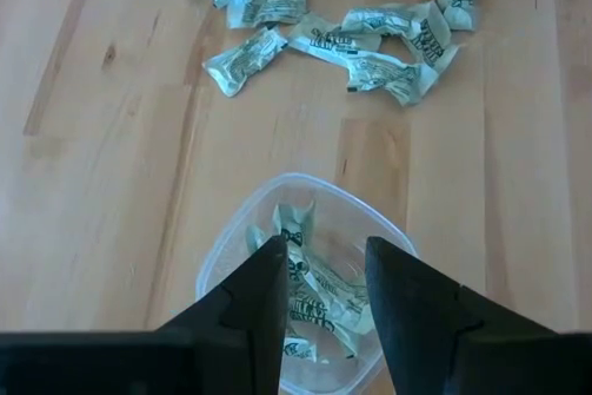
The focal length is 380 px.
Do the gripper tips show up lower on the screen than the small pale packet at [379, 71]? Yes.
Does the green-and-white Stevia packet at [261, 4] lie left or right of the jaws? Left for the green-and-white Stevia packet at [261, 4].
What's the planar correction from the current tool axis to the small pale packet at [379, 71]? Move 4.3 cm right and 4.2 cm up.
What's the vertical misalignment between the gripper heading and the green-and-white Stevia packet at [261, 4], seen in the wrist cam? Target offset 8.4 cm up.
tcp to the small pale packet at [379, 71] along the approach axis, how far Still 14.9 cm.
